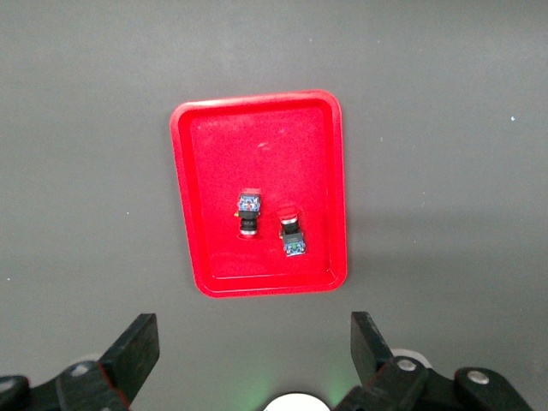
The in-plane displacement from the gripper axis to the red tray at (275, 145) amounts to 7 mm to the right and 133 mm up.
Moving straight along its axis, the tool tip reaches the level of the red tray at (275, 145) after 391 mm.
